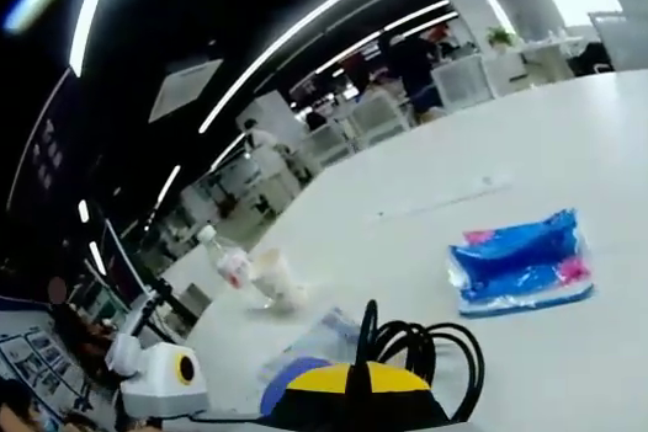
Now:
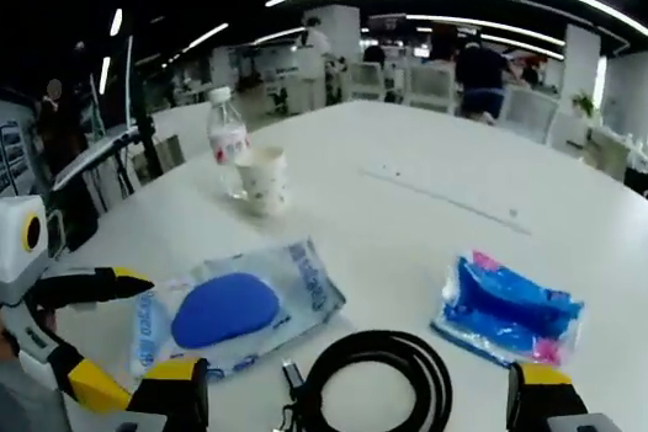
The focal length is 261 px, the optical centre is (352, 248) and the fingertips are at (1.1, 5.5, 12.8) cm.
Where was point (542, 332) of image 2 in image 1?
[558, 257]
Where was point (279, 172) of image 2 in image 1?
[286, 269]
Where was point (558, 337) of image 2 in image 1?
[575, 251]
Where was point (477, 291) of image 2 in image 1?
[483, 264]
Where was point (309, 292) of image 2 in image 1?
[352, 345]
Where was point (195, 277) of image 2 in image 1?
[262, 381]
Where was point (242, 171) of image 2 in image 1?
[257, 284]
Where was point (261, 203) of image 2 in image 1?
[287, 300]
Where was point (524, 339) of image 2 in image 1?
[544, 274]
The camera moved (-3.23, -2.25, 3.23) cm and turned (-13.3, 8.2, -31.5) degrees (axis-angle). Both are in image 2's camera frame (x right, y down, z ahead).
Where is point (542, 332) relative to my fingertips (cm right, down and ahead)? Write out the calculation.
Same point in image 1: (558, 257)
Lens distortion: too large to triangulate
Depth by eye ≈ 17.9 cm
Right of the camera ≈ 17.1 cm
Down from the camera ≈ 7.6 cm
From the fingertips = (right, down, depth) − fingertips = (17.1, 7.6, 17.9) − (1.1, 5.5, 12.8) = (16.0, 2.1, 5.1) cm
If I closed now, would that point be between the fingertips? no
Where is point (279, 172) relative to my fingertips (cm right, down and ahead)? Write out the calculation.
Same point in image 1: (286, 269)
Lens distortion: too large to triangulate
Depth by eye ≈ 30.6 cm
Right of the camera ≈ -9.1 cm
Down from the camera ≈ -9.4 cm
From the fingertips = (right, down, depth) − fingertips = (-9.1, -9.4, 30.6) − (1.1, 5.5, 12.8) = (-10.2, -14.9, 17.8) cm
If I closed now, would that point be between the fingertips? no
